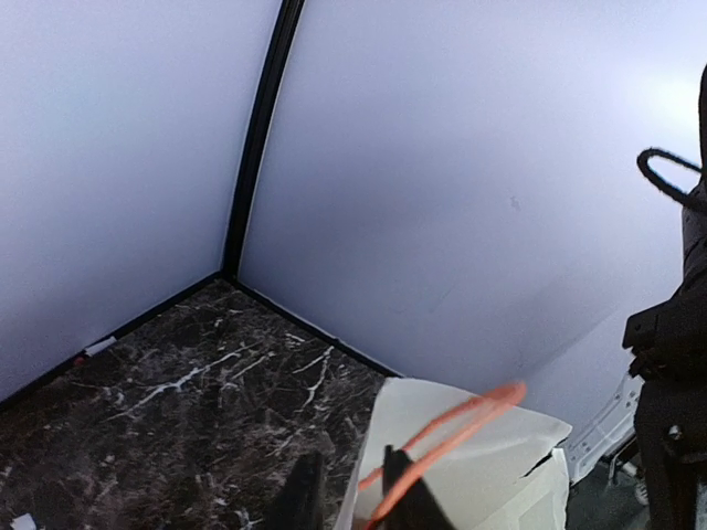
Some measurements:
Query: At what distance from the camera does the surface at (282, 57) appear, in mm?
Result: 644mm.
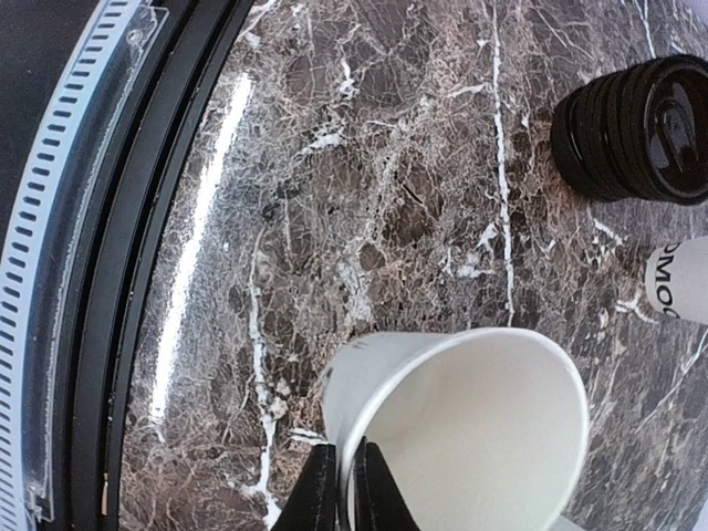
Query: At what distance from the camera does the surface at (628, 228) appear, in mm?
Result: 262mm.
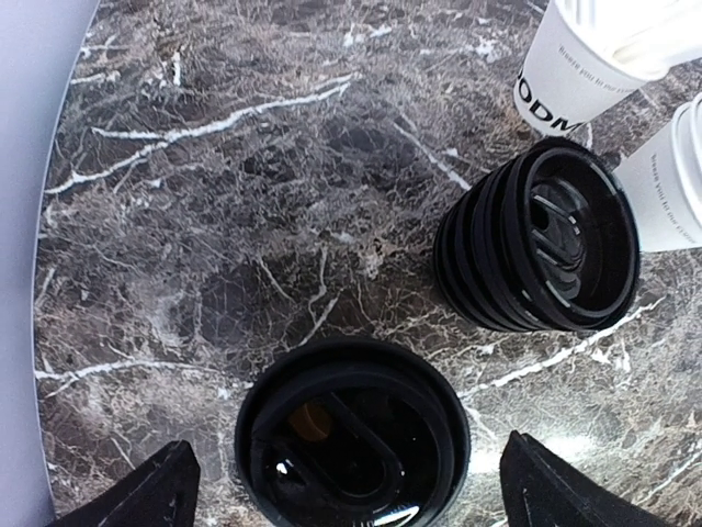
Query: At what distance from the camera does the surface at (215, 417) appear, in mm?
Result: 235mm.
